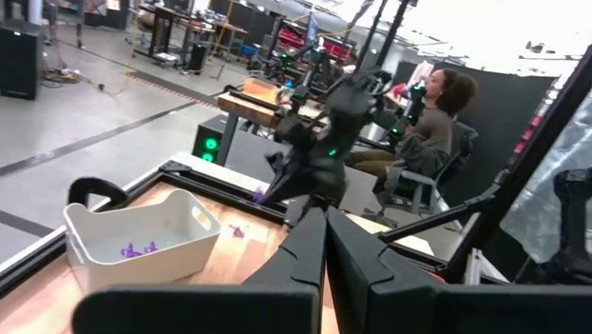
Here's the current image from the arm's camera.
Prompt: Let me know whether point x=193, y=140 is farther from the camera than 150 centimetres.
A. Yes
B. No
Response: A

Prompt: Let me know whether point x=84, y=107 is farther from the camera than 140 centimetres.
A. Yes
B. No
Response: A

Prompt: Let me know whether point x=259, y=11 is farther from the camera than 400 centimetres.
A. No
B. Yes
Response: B

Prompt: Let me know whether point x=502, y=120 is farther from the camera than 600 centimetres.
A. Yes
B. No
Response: B

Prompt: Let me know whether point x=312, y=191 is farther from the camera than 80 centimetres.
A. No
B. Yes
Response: A

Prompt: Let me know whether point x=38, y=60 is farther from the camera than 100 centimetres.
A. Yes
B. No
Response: A

